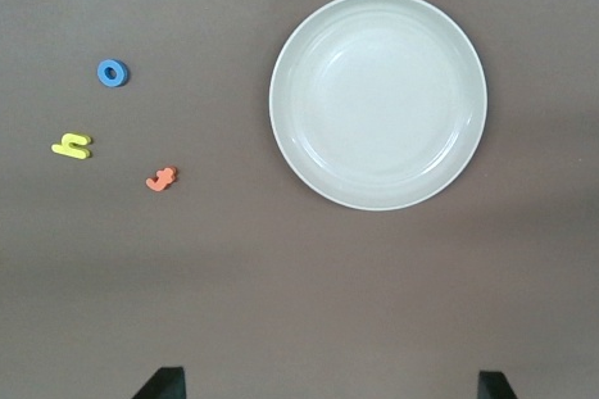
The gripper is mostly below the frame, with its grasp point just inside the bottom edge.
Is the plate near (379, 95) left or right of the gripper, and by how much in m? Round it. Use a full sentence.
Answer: The sideways correction needed to align the end effector with the plate is 0.02 metres to the right.
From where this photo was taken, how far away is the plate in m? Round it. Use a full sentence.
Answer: Seen from the camera, the plate lies at a depth of 0.47 metres.
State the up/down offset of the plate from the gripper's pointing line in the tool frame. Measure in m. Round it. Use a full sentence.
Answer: To line the gripper up with the plate in its own frame, it must move 0.12 metres up.
